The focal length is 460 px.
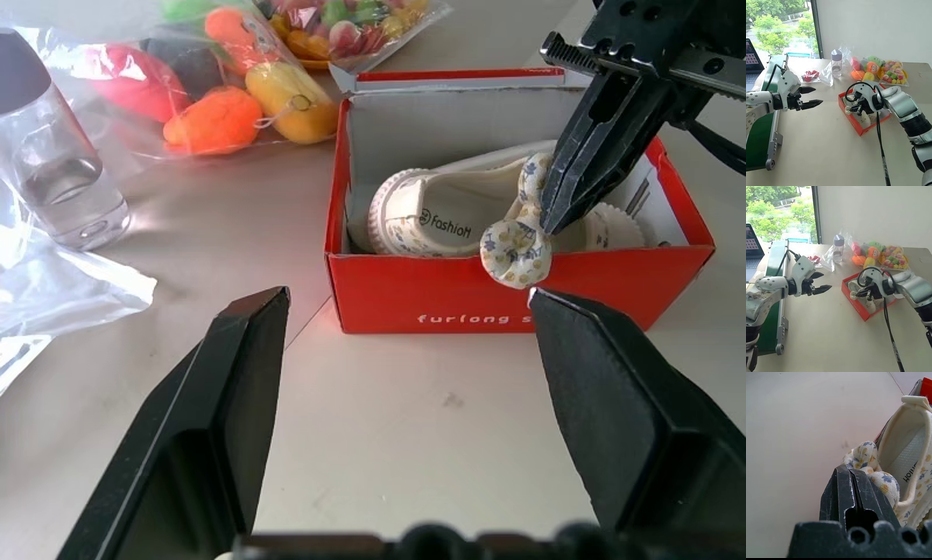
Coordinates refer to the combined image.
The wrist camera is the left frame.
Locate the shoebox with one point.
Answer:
[513, 302]

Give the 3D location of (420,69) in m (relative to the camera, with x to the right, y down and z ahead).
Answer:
(0.045, -0.210, 0.450)

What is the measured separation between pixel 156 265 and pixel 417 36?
1.206 feet

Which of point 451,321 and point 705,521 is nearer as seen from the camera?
point 705,521

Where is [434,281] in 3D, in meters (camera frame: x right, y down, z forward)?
(0.029, -0.001, 0.228)

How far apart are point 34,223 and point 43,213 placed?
0.052 ft

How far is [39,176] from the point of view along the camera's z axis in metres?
0.267

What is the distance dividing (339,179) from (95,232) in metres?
0.171

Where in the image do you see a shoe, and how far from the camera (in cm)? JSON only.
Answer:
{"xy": [467, 216], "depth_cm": 24.5}

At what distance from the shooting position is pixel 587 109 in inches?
7.32

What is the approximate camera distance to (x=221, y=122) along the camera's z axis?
340 millimetres

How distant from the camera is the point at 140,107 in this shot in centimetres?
32.9

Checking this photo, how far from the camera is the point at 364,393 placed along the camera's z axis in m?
0.253

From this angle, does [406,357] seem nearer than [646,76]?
No

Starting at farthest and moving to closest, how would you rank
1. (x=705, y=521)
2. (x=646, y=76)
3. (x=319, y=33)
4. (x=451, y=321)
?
(x=319, y=33) > (x=451, y=321) > (x=646, y=76) > (x=705, y=521)

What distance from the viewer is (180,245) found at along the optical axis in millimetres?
317

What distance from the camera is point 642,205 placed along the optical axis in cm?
26.4

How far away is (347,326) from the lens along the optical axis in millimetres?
265

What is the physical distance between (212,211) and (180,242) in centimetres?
3.5
